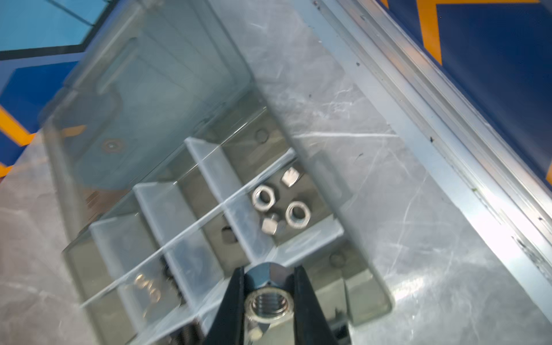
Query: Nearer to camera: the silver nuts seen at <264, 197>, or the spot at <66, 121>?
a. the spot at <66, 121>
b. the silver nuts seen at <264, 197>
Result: b.
